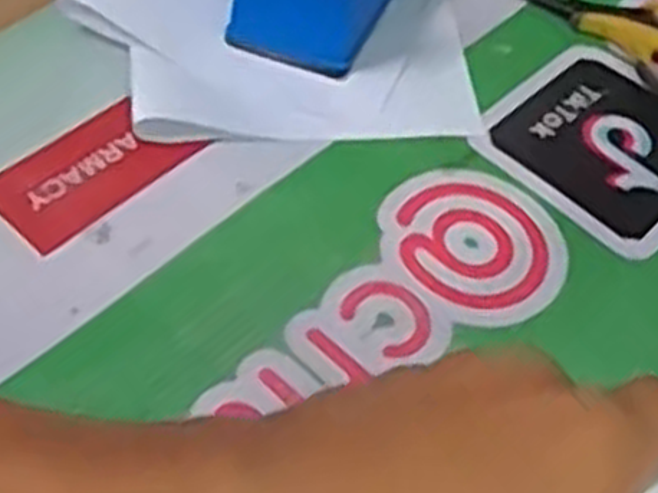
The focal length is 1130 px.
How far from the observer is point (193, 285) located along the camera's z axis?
1.374ft

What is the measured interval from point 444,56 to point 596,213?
0.103 m

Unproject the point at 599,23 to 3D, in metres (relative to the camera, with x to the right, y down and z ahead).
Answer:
(0.128, -0.105, 0.521)

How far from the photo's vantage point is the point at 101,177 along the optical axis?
1.479ft

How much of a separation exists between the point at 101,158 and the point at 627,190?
0.215 metres

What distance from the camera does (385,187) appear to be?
1.496ft

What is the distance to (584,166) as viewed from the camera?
0.471 metres

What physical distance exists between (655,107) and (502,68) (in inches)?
2.78

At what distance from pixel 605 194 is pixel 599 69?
74mm

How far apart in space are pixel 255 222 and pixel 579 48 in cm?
18.2

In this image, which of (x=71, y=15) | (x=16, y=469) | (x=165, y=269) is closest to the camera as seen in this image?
(x=16, y=469)

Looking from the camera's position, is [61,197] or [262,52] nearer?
[61,197]

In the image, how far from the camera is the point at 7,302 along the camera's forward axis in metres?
0.414

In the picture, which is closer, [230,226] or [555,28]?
[230,226]

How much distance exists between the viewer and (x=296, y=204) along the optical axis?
1.458 ft

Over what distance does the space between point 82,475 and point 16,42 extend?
28.7 centimetres

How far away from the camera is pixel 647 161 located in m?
0.474

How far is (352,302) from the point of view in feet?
1.388

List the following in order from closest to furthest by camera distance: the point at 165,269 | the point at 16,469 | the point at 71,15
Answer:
the point at 16,469, the point at 165,269, the point at 71,15

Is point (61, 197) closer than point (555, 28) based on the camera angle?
Yes

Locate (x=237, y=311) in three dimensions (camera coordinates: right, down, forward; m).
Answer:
(-0.032, 0.023, 0.414)

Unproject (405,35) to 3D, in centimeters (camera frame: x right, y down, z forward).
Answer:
(3.5, -9.8, 51.6)

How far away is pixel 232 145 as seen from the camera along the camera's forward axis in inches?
18.27
